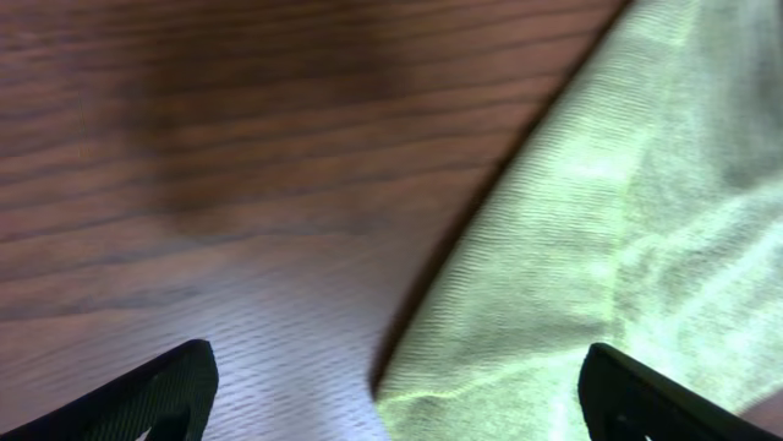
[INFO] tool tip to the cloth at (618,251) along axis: 0.122 m.
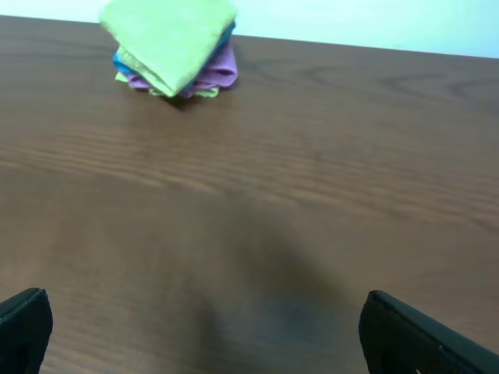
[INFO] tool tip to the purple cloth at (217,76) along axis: 0.391 m.
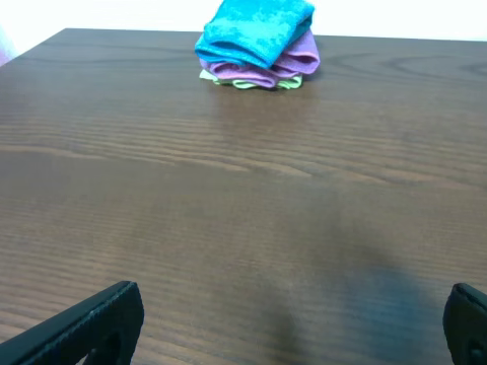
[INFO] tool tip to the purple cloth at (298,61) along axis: 0.381 m.
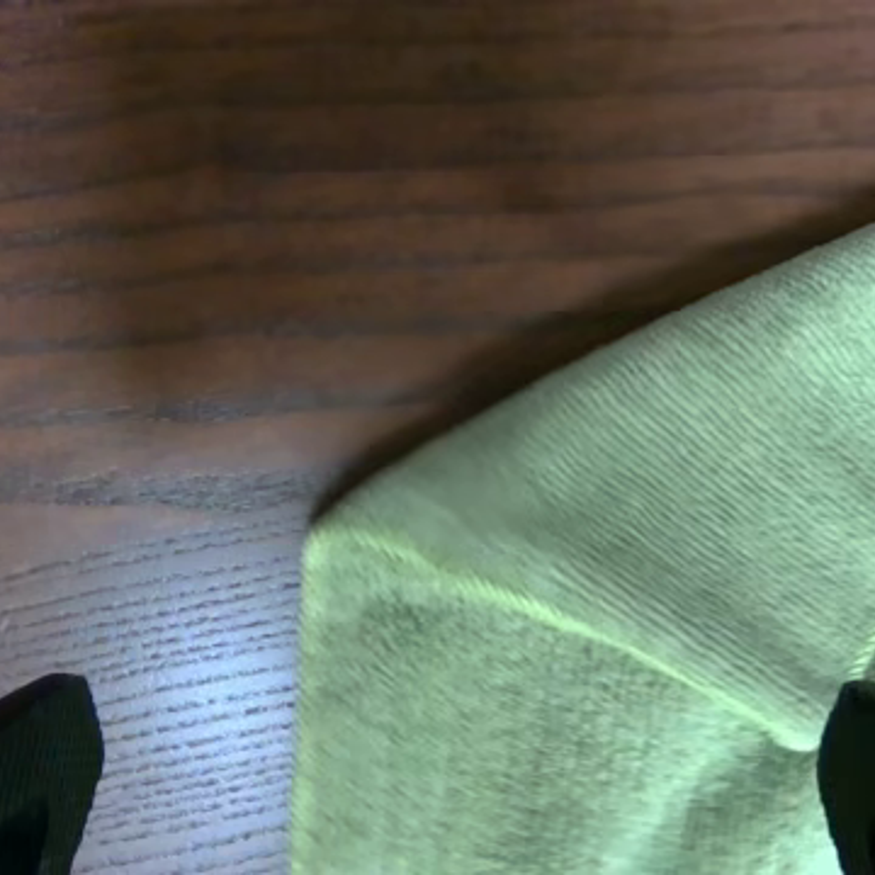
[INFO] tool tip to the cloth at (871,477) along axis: 0.093 m.
